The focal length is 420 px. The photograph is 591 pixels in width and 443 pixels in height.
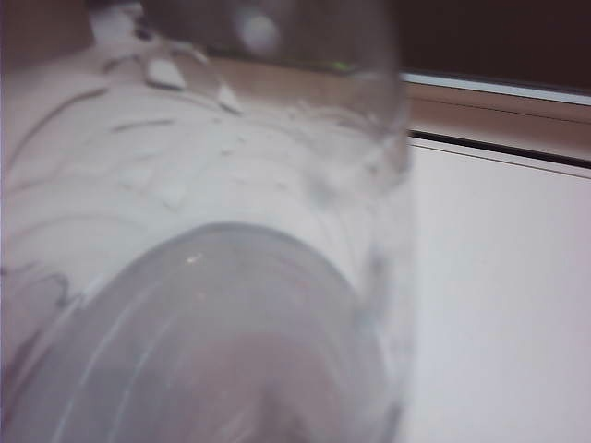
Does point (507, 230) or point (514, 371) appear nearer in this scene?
point (514, 371)

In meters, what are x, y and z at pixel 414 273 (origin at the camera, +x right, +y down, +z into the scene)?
(0.079, 0.037, 0.293)

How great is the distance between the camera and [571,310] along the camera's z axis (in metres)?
0.257

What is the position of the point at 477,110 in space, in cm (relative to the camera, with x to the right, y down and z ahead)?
(20.1, -12.5, 48.0)

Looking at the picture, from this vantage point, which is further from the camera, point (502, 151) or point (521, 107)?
point (521, 107)

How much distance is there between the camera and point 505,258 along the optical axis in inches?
11.65

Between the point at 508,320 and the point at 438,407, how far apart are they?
0.076m

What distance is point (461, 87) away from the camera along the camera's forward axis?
1.741 ft

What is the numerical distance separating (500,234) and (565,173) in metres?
0.113

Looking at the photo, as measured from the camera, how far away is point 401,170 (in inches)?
15.56

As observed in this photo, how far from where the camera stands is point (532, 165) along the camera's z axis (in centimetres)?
38.5

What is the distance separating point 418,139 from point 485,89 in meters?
0.152

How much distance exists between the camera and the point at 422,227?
33.0cm

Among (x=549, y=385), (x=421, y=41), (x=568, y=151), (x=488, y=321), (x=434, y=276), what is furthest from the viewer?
(x=421, y=41)

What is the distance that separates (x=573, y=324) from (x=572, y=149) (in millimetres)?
220

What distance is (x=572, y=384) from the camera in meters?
0.221

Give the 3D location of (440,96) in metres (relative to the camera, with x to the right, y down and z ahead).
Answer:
(0.172, -0.152, 0.517)

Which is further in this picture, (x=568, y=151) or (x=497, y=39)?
(x=497, y=39)

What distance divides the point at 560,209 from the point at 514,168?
0.064m

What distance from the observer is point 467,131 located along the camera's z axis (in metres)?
0.444

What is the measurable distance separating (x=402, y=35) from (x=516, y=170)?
24.2 cm

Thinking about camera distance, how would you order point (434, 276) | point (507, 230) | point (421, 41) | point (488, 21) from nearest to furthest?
point (434, 276) → point (507, 230) → point (488, 21) → point (421, 41)

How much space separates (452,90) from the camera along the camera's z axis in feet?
1.726
